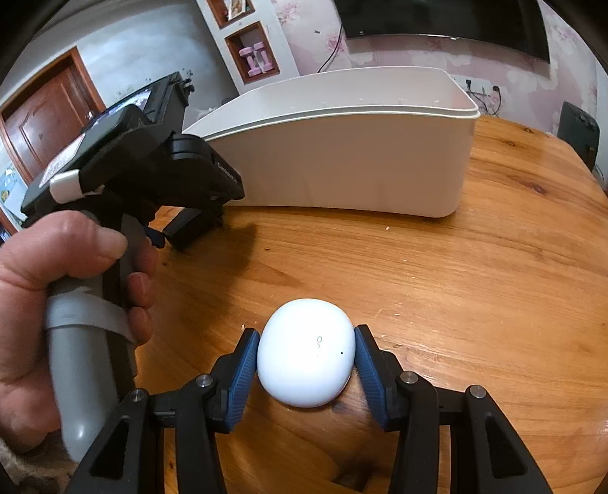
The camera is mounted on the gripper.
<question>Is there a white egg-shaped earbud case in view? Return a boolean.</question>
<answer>true</answer>
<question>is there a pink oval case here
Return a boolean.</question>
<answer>false</answer>
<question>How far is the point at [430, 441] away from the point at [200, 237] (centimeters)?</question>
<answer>24.1 cm</answer>
